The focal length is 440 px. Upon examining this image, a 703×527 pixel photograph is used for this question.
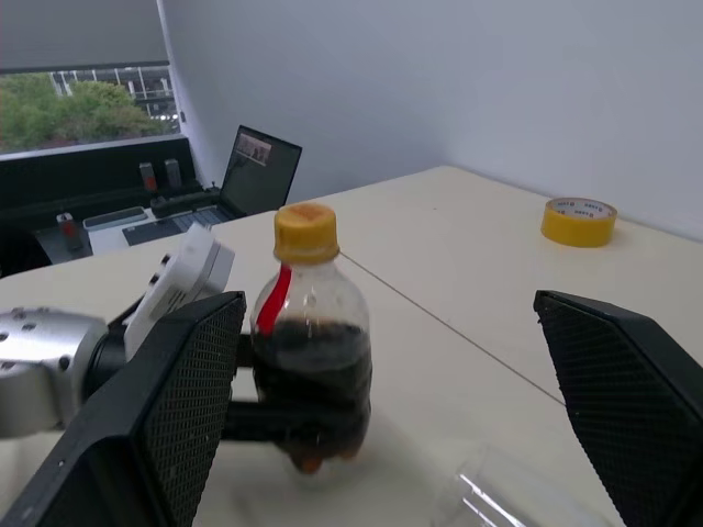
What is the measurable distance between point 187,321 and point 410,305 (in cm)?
39.0

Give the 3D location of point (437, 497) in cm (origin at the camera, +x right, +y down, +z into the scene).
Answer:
(5.6, 14.5, 26.2)

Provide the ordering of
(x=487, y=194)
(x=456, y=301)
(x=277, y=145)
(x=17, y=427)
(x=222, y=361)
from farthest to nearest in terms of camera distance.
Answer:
(x=277, y=145) → (x=487, y=194) → (x=456, y=301) → (x=17, y=427) → (x=222, y=361)

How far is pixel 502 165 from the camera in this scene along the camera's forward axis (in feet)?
2.520

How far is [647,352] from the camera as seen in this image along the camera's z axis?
0.221 feet

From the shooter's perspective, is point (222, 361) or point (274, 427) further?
point (274, 427)

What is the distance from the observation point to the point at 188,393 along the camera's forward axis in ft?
0.227

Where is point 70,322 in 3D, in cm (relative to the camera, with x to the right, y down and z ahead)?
(-13.8, 3.0, 21.2)

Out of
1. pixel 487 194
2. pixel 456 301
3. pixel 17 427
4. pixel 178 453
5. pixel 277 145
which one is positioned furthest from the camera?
pixel 277 145

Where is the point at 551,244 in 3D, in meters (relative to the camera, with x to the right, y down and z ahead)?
(0.270, -0.024, 0.563)

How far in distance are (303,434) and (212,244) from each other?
0.106 metres

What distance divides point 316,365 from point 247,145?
0.896 metres

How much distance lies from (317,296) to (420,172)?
691 mm

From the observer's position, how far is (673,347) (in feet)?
0.225

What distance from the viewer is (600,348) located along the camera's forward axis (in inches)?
3.03

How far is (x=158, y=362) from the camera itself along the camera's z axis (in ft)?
0.217

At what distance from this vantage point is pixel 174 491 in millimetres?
64

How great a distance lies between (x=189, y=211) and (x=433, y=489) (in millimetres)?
926

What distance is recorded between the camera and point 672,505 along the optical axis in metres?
0.061

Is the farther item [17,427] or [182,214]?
[182,214]

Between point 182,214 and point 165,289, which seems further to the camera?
point 182,214

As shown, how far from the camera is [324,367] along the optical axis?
20.8 centimetres
